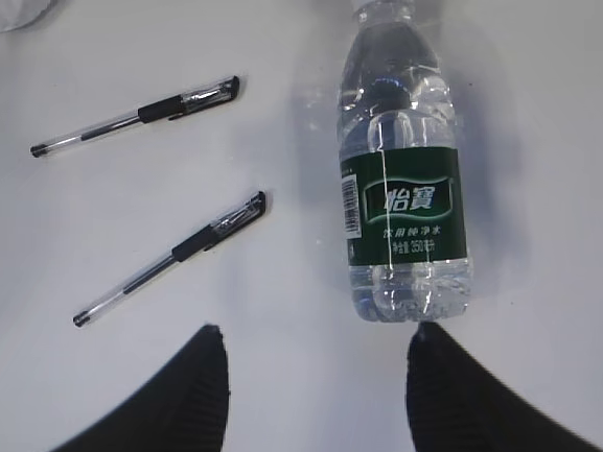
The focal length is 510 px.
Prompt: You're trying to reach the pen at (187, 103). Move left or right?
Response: Aligning the TCP with the pen at (187, 103) requires a shift to the left.

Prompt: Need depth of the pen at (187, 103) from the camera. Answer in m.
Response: The distance between the lens and the pen at (187, 103) is 0.318 m.

